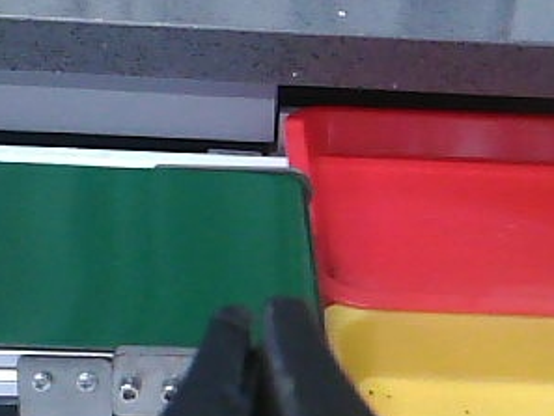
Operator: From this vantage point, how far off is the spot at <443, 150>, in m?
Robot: 0.648
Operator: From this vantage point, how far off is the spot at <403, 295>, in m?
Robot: 0.437
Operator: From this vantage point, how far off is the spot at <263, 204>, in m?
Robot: 0.434
